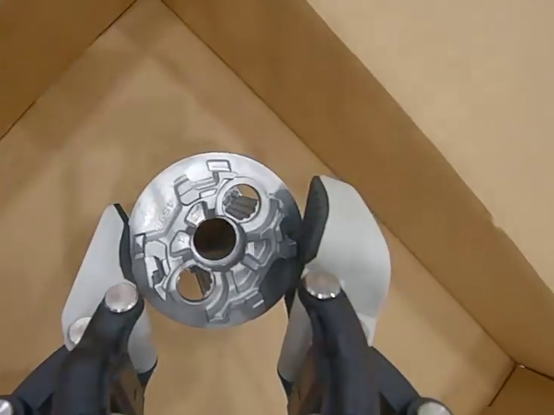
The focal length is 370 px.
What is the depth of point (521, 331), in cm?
18.1
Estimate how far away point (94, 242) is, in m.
0.108
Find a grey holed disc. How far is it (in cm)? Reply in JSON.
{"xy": [212, 241], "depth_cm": 12.0}
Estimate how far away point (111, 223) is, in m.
0.113
